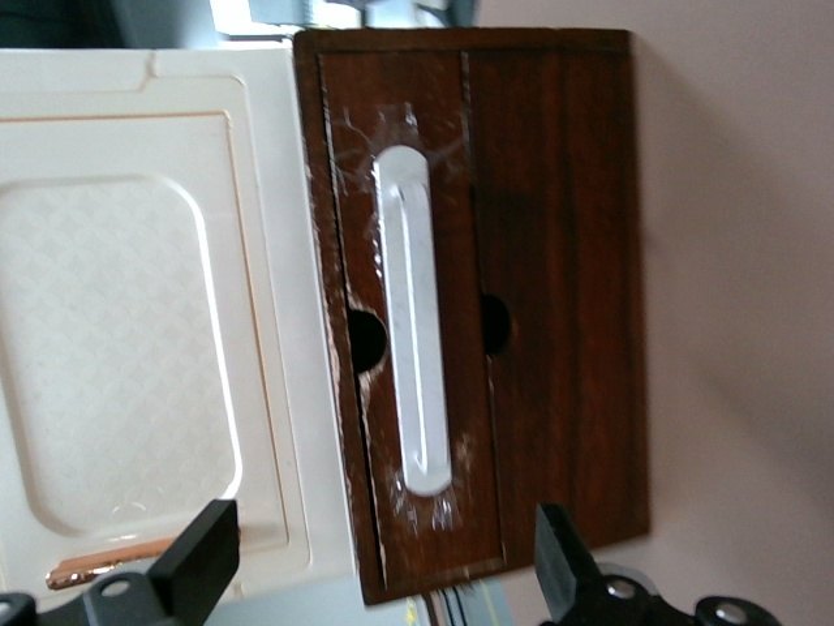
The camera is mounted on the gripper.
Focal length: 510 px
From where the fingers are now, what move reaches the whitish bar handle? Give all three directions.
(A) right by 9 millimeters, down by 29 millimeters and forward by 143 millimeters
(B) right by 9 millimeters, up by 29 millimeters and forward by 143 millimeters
(B) right by 9 millimeters, up by 29 millimeters and forward by 143 millimeters

